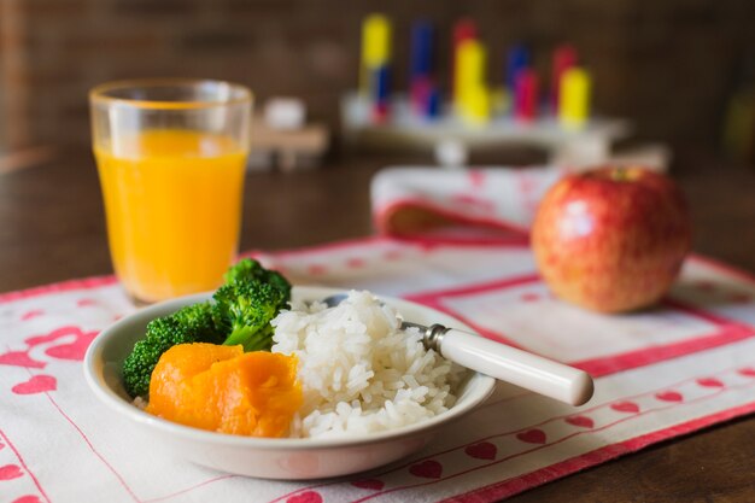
The wooden toy stand at pixel x=479, y=136 and the green broccoli at pixel x=214, y=321 sit about 55 centimeters from each other.
Measured from the camera, the farther of the glass of orange juice at pixel x=171, y=181 and the white ceramic bowl at pixel x=269, y=450 is the glass of orange juice.
The range from the camera to the colorful peg toy at pixel x=472, y=93 is 115 centimeters.
